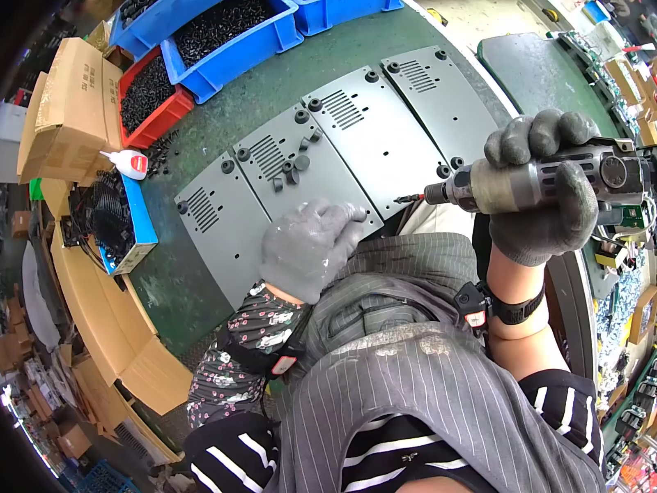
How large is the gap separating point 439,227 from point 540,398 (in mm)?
371

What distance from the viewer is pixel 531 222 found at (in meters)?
0.127

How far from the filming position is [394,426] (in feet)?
0.552

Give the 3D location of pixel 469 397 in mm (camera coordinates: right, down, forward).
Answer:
(124, 137, 172)

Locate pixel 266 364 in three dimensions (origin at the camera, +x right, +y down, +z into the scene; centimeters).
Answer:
(-8.1, 14.6, 28.6)

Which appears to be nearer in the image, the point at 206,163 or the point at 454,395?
the point at 454,395

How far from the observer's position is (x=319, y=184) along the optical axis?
306 millimetres

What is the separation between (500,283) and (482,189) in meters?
0.121

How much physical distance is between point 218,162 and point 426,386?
0.368 metres

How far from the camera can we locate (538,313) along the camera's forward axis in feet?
0.713

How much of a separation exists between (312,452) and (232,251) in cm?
25.6

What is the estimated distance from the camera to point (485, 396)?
165 millimetres

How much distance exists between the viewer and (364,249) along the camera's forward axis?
0.491 m

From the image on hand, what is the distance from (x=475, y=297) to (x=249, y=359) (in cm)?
26.1

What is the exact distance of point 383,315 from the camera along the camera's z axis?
33.5cm

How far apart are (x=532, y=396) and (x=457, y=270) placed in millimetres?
302

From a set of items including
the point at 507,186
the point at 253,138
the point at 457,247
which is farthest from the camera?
the point at 457,247

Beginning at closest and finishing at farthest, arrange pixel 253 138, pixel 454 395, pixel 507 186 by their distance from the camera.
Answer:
pixel 507 186 → pixel 454 395 → pixel 253 138

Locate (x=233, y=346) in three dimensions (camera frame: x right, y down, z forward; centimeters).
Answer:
(-11.0, 11.2, 25.6)

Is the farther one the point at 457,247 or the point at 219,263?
the point at 457,247

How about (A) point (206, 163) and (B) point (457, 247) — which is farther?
(B) point (457, 247)

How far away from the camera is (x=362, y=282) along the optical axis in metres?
0.403

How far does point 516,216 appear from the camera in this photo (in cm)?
14.2
